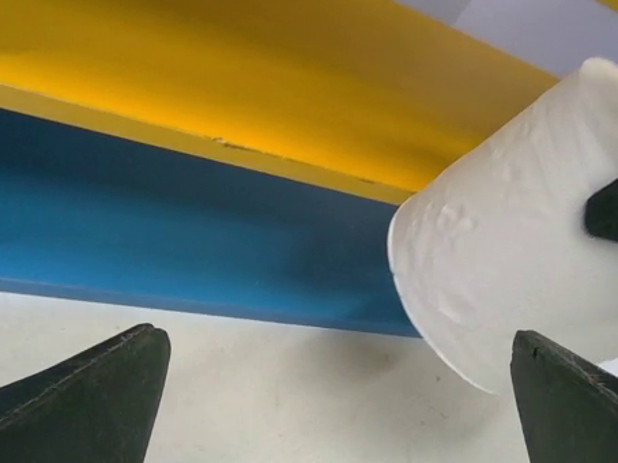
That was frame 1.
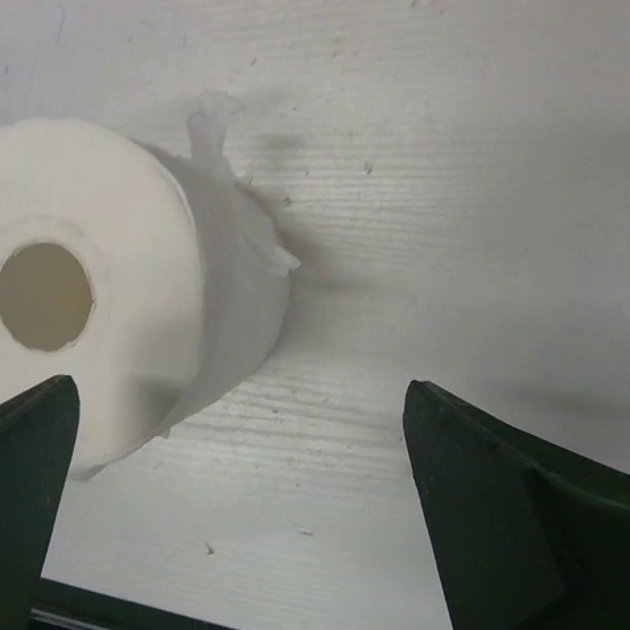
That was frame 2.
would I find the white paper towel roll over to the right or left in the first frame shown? right
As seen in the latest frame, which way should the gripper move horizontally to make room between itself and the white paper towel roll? right
